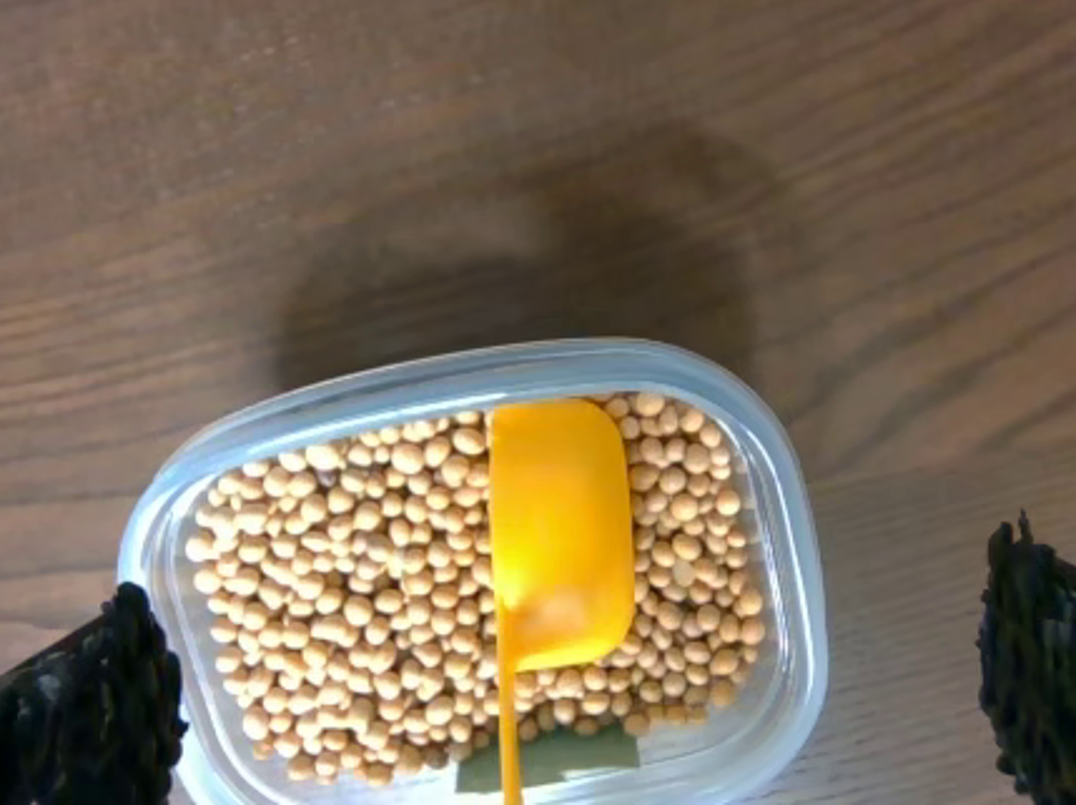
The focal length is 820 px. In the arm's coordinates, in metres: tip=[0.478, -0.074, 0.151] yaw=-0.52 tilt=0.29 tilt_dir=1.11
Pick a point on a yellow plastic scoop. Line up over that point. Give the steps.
Yellow plastic scoop: at (558, 467)
Spot straight below the gripper: (555, 447)
Offset right in the image ~ 0.000 m
Offset up in the image ~ -0.004 m
Image right, in the arm's axes = (cos(yaw), sin(yaw)) = (cos(-0.52), sin(-0.52)) = (0.868, -0.497)
Image up, in the arm's axes = (-sin(yaw), cos(yaw)) = (0.497, 0.868)
Move = offset right * image right + offset up * image up = 0.000 * (0.868, -0.497) + (-0.004) * (0.497, 0.868) = (-0.002, -0.003) m
Goal = tip + move = (0.478, -0.074) + (-0.002, -0.003) = (0.476, -0.077) m
Distance to move = sqrt((-0.002)**2 + (-0.003)**2) = 0.004 m
Lined up to begin with (within 0.02 m)? 0.004 < 0.02, so yes
